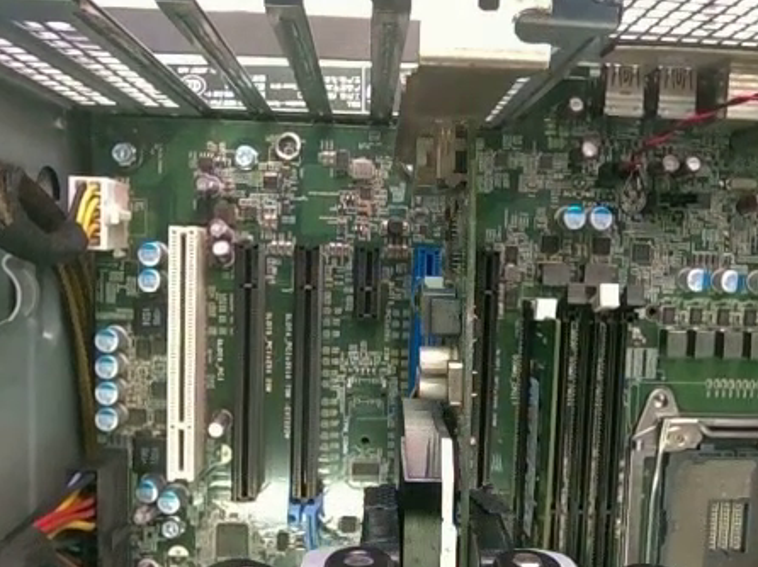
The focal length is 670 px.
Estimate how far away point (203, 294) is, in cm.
23.0
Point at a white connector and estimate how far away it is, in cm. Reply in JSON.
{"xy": [187, 241], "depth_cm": 22.1}
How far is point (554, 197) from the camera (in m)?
0.238
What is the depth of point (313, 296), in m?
0.233
